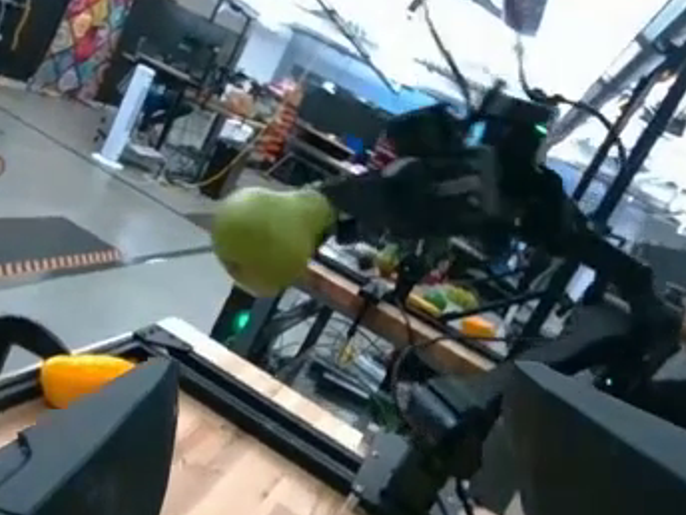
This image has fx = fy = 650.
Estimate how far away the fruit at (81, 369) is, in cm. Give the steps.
Actual size ≈ 6.9 cm
Opposite edges: (42, 390), (109, 355)
Apparent size = √((109 − 42)² + (390 − 355)²) = 76 px
Distance = focal length × actual size ÷ apparent size = 650 × 6.9 ÷ 76 = 59.0 cm
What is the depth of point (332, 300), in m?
1.76
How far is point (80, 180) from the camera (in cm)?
476.3
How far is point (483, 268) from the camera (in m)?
0.52
